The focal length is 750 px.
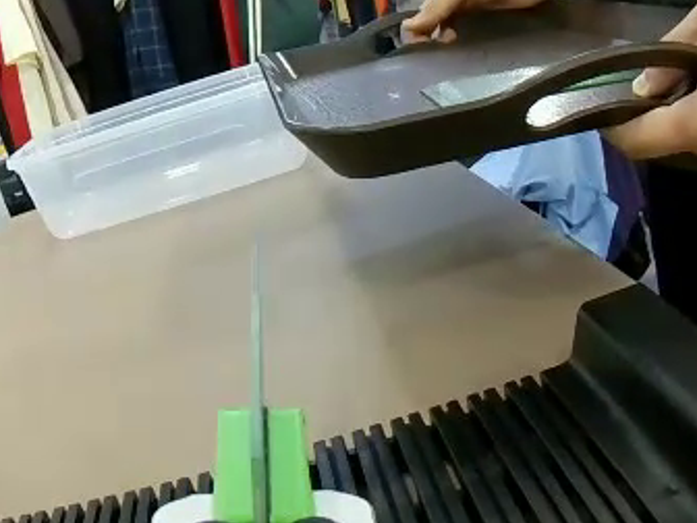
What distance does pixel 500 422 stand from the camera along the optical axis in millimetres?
286

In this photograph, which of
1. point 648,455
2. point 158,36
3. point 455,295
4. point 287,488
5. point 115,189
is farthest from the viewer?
point 158,36

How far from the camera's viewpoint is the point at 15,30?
1.766 metres

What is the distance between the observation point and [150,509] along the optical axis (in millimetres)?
280

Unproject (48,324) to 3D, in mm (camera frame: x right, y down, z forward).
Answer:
(-228, 50, 538)

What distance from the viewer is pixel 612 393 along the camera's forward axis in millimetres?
269

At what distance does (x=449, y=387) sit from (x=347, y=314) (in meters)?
0.115

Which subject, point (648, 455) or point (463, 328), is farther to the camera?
point (463, 328)

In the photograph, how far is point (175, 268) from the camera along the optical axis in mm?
590

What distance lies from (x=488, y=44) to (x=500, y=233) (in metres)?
0.198

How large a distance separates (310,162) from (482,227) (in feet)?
1.108

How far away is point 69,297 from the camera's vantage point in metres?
0.589

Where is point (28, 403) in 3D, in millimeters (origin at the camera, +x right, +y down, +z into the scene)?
(-190, 87, 412)

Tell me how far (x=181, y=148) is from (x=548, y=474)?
22.71 inches

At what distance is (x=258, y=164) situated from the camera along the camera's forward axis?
77.6 cm

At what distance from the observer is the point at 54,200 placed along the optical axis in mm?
740

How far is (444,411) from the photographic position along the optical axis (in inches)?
12.13

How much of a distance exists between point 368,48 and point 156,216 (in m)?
0.285

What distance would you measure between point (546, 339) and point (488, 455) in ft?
0.310

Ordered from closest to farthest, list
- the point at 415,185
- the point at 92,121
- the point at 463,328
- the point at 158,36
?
the point at 463,328 < the point at 415,185 < the point at 92,121 < the point at 158,36

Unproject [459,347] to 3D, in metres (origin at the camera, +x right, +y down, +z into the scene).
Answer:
(0.055, 0.042, 0.362)

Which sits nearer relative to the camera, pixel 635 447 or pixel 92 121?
pixel 635 447

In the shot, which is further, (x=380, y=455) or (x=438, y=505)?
(x=380, y=455)
